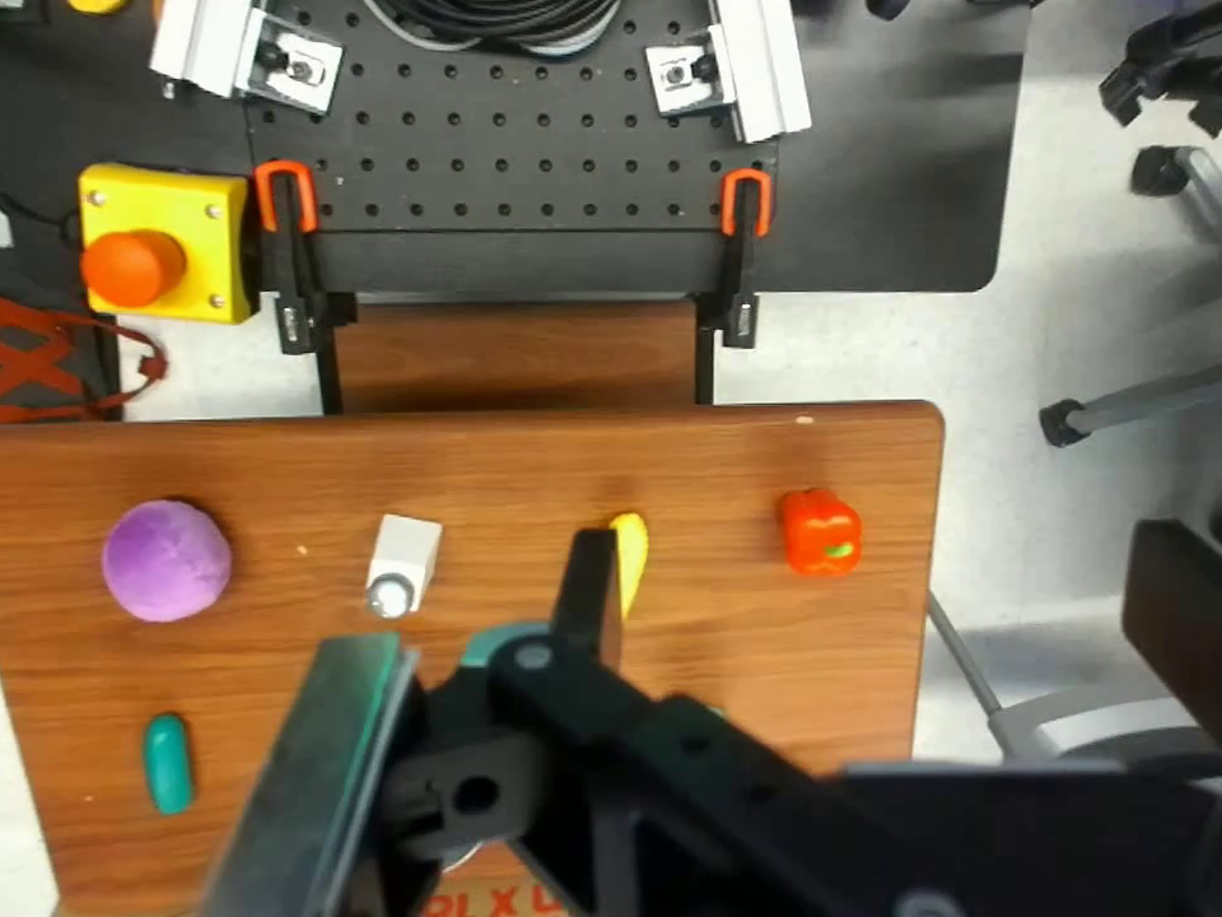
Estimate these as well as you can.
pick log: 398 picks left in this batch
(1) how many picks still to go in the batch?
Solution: 398 picks
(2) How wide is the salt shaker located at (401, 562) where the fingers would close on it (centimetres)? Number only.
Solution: 3.5
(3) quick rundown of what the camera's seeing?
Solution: Looking down at a wood-look table with a few small items on it, including a purple ball, a white block-shaped thing with a silver top, a red pepper and a teal rounded object. Dark gripper parts block much of the lower view. Behind the table is a black work surface with a perforated panel, orange-tipped clamps and a yellow box with a round orange-red button.
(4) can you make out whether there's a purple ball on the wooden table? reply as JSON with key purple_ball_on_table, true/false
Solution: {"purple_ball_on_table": true}
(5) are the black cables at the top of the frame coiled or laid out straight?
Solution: coiled
